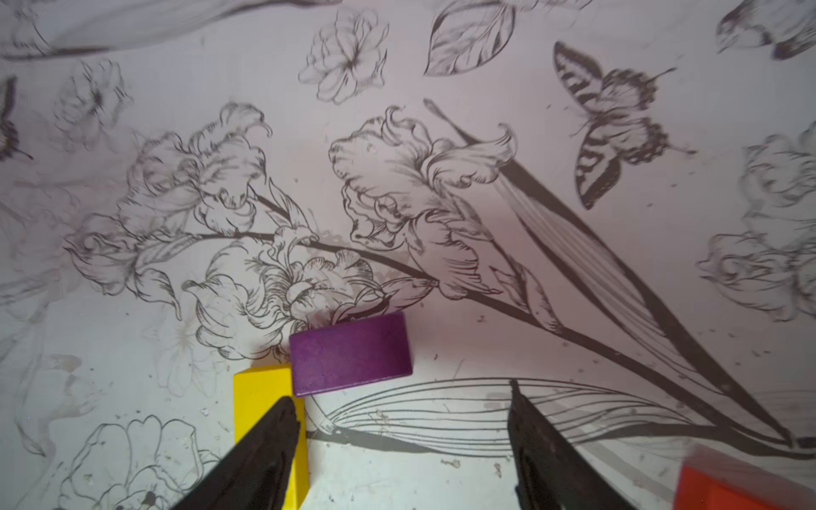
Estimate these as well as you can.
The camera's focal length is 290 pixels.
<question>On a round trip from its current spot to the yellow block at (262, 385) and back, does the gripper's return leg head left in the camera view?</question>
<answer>no</answer>
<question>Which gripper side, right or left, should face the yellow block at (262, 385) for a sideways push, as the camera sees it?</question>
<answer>left</answer>
